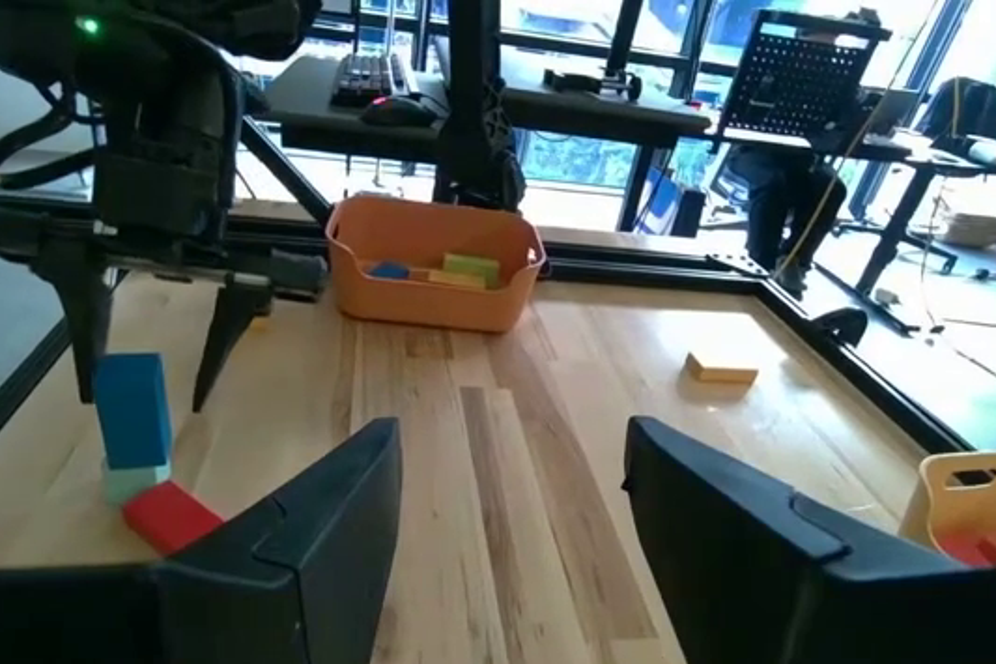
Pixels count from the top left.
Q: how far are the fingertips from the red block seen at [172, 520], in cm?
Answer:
approximately 30 cm
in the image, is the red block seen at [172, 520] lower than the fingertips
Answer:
yes
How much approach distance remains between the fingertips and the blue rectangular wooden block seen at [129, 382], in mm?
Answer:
approximately 194 mm
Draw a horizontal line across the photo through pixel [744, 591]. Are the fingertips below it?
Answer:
no
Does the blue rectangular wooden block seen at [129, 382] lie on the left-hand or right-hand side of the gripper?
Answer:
left
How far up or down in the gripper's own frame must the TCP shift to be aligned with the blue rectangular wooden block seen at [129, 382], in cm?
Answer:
8 cm down
